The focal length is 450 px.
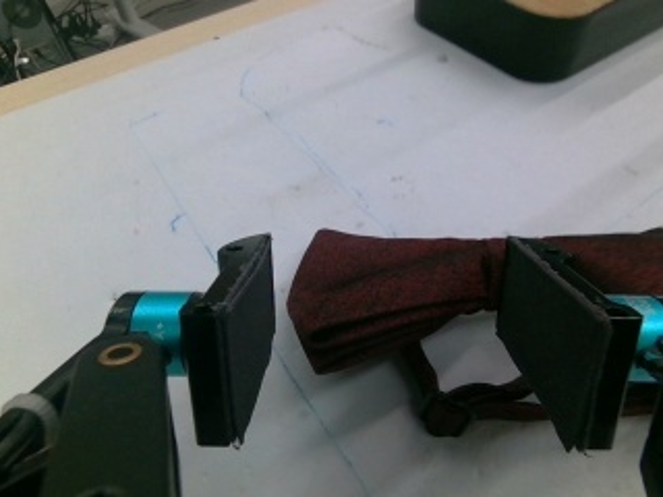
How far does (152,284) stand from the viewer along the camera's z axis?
0.149m

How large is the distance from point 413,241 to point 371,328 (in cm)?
3.4

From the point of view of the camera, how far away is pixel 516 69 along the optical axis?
0.660 feet

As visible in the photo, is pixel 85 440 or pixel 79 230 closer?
pixel 85 440

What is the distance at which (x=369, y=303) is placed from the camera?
9.5 centimetres

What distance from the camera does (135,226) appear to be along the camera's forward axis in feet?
0.542

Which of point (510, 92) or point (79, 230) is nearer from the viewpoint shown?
point (79, 230)

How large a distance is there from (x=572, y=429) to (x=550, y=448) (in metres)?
0.045

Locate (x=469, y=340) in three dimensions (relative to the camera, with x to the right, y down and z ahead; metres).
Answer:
(0.040, 0.027, 0.128)

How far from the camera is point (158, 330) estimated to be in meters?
0.076

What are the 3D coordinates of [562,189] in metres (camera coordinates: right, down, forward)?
(0.084, -0.021, 0.161)

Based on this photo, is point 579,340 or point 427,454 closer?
point 579,340

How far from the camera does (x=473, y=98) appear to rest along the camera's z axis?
198mm

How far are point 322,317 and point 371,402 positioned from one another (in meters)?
0.039

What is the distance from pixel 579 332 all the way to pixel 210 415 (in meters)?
0.062

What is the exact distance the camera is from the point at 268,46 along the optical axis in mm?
238

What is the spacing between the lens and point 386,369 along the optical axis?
4.92 inches

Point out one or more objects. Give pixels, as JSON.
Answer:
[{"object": "bow tie", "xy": [402, 284]}]
